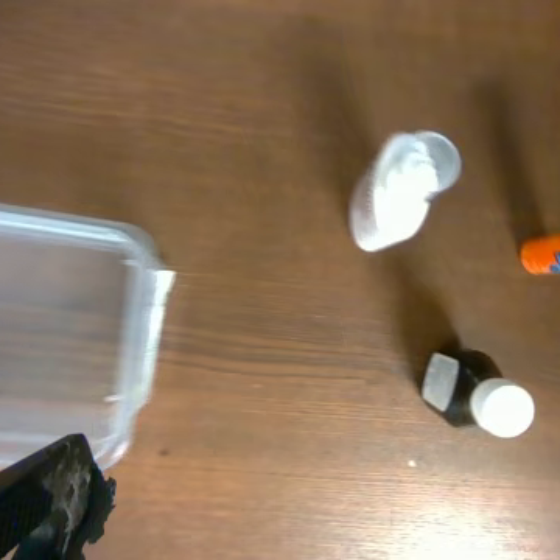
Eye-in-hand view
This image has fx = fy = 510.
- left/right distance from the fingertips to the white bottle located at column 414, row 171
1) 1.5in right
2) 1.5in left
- 1
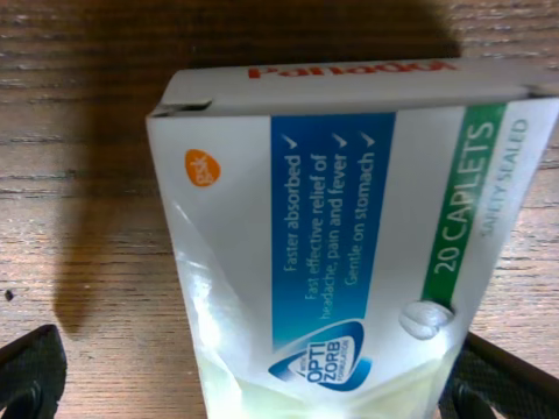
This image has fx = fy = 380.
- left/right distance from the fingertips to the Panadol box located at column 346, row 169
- 0.5in right
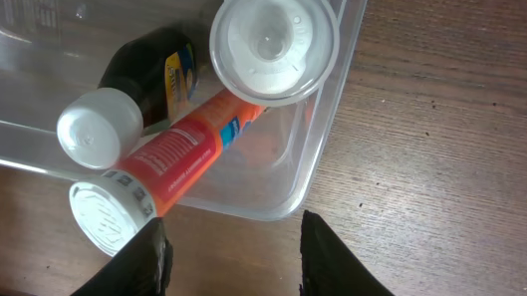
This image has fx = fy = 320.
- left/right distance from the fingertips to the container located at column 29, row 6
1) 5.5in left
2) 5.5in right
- 1
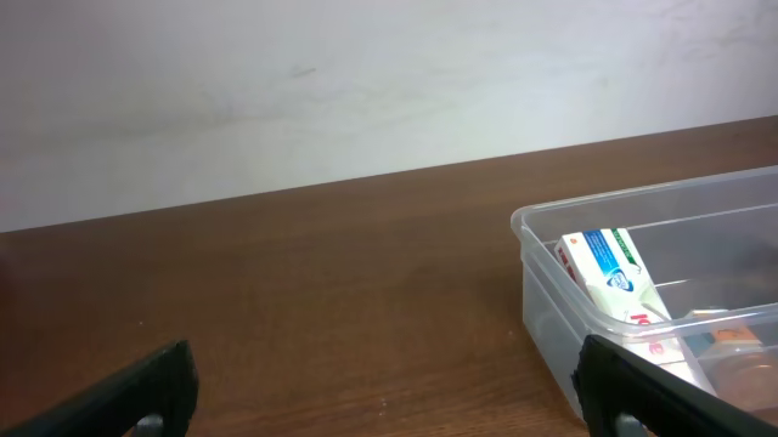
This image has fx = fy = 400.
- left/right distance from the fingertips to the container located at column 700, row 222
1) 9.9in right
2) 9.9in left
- 1
